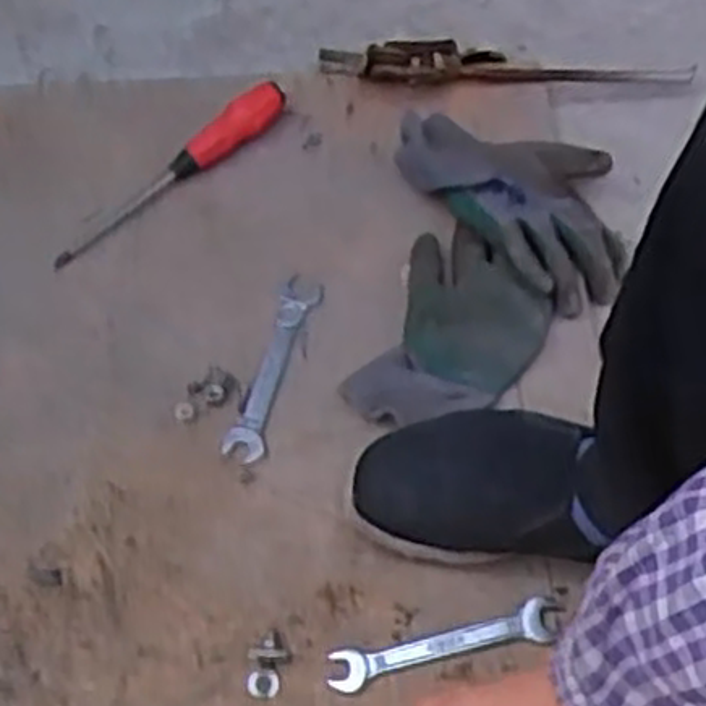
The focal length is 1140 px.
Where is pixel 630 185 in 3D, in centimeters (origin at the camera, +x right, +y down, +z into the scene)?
(22.8, -13.7, 93.5)

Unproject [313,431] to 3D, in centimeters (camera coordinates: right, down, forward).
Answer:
(-2.7, 5.5, 79.3)

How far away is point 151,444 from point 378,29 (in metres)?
0.465

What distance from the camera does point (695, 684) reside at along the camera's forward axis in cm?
38.1

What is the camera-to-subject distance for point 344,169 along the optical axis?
0.921 m

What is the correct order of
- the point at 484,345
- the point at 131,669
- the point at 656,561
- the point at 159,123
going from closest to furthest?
1. the point at 656,561
2. the point at 131,669
3. the point at 484,345
4. the point at 159,123

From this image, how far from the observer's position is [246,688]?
69.6cm

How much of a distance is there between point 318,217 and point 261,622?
12.64 inches

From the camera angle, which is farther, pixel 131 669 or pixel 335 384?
pixel 335 384

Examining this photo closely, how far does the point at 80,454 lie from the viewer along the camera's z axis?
0.788 meters

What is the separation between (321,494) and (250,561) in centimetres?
6.6

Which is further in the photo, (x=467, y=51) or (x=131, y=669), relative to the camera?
(x=467, y=51)

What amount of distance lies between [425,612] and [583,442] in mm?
147

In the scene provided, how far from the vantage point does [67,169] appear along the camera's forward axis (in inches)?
35.74

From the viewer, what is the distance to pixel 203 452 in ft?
2.606

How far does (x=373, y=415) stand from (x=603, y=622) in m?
0.387

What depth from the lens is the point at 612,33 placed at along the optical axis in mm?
1050

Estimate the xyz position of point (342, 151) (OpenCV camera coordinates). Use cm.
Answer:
(-0.8, -16.3, 93.6)

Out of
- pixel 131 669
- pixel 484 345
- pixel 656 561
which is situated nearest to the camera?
pixel 656 561

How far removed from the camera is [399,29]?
104.5 cm

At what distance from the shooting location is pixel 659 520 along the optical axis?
1.304ft

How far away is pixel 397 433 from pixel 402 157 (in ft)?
0.822

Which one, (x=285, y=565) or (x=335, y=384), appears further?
(x=335, y=384)
